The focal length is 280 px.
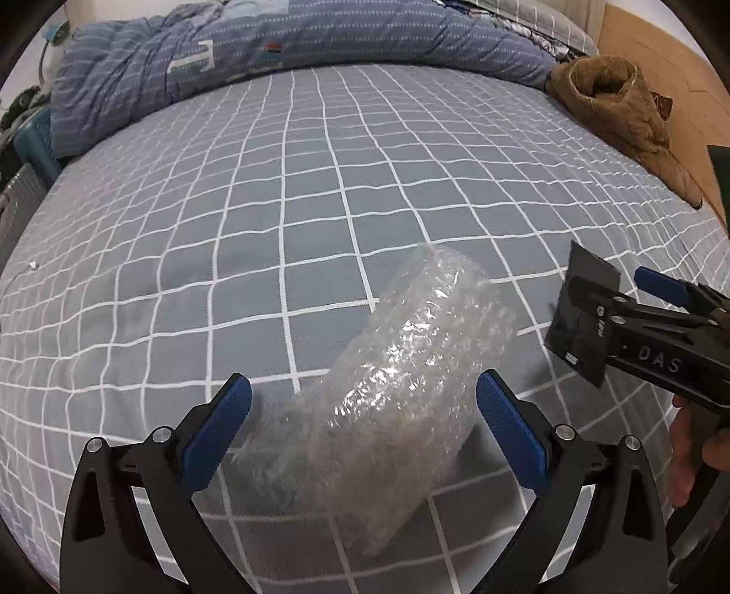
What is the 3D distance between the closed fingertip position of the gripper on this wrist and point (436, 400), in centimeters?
4.1

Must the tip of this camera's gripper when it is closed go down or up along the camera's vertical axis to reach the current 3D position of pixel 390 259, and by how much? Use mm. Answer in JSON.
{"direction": "up", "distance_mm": 62}

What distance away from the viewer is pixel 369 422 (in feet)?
0.419

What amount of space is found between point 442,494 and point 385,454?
38 millimetres

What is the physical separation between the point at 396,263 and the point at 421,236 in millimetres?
33

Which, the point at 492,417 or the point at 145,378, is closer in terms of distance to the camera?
the point at 492,417

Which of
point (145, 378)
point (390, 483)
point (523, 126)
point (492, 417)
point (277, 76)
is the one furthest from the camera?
point (277, 76)

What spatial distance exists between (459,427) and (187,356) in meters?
0.164

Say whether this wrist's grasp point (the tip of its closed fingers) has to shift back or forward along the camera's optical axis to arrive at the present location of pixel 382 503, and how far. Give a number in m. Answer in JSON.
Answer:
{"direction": "back", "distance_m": 0.020}

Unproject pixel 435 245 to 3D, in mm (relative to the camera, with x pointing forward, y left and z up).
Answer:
(192, -51, 39)

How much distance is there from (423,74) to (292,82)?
281 mm

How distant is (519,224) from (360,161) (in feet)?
0.534

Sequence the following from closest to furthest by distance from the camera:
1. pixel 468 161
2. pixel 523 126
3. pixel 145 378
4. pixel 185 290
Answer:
1. pixel 145 378
2. pixel 185 290
3. pixel 468 161
4. pixel 523 126

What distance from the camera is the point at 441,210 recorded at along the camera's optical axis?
21.4 cm

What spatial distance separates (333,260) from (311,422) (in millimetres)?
106

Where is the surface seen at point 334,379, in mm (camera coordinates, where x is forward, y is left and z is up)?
(141, 15, -41)

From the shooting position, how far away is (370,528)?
0.104m

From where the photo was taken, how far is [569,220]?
21.1 cm

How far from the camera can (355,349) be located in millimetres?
150

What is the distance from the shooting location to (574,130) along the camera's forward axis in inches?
14.17

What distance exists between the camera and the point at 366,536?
103 mm

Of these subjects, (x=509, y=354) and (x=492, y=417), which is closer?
(x=492, y=417)

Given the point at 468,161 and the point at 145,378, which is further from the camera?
the point at 468,161

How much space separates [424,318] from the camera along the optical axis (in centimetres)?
15.7

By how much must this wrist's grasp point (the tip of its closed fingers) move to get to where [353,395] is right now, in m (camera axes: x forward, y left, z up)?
(0.004, 0.005, -0.013)

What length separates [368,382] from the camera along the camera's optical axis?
13.8cm

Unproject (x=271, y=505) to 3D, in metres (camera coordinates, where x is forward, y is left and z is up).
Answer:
(0.109, 0.047, -0.105)
